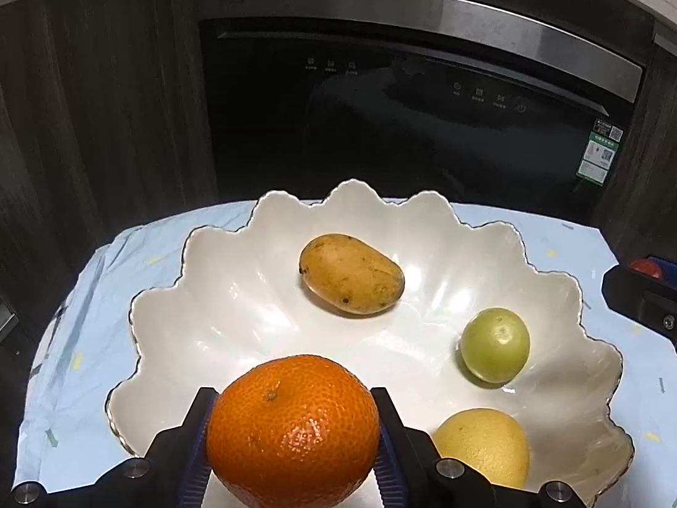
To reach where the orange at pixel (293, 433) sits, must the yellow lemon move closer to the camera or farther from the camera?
closer
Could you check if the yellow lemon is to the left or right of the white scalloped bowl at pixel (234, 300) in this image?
right
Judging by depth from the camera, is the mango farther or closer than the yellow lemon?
farther
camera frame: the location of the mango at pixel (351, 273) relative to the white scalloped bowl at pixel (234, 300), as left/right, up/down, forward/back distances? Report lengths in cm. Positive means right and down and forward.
8, -2, 0
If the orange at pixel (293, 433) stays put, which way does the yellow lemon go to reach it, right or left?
left
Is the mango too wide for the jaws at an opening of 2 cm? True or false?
true
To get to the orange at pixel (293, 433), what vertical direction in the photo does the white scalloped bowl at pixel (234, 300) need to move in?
down
